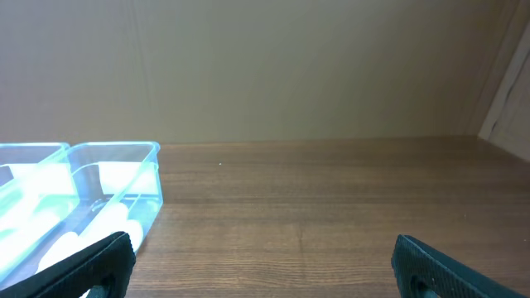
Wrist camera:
Would a move to the left bring the gripper in line with the containers @ <124, 153>?
A. Yes
B. No
=> A.
Quick check: fingertips to the containers @ <124, 153>, along the approach axis, how far?
A. 62.5 cm
B. 135.9 cm
C. 28.7 cm
D. 295.8 cm
=> C.
